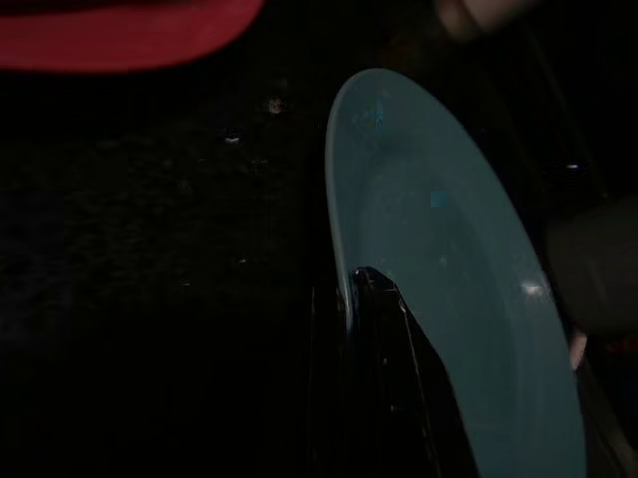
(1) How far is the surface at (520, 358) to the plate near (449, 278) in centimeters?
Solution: 6.3 cm
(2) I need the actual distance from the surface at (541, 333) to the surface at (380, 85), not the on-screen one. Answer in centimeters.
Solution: 15.8 cm
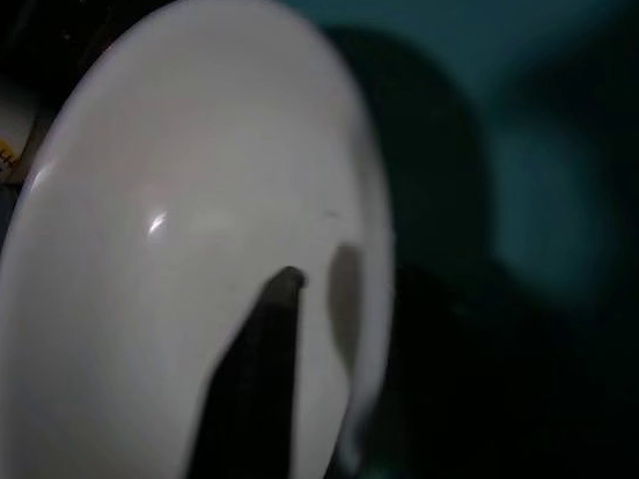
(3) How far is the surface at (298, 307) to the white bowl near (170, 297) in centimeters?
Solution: 9.0 cm
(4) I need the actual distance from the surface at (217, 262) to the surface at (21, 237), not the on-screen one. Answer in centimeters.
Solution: 6.6 cm
